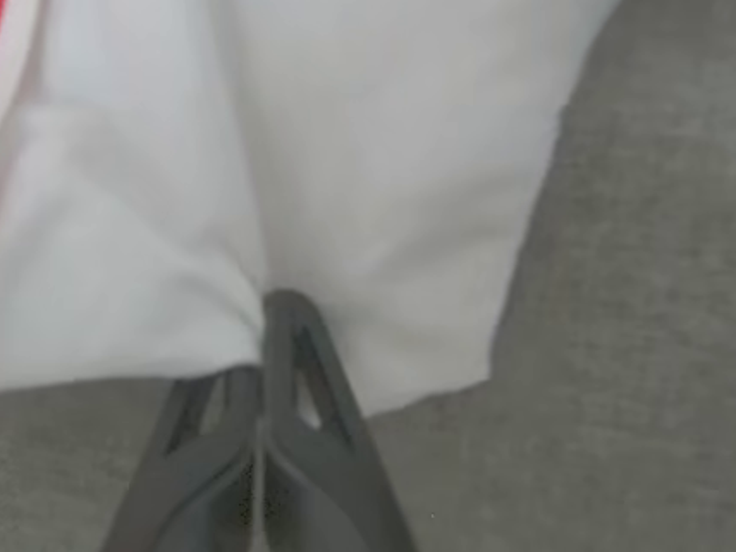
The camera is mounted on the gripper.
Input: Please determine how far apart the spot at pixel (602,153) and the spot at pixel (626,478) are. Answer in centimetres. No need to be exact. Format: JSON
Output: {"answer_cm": 4}
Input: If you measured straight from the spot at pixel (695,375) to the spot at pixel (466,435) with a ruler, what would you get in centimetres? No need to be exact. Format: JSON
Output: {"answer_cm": 3}
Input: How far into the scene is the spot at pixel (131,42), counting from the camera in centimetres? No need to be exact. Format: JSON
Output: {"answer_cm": 10}
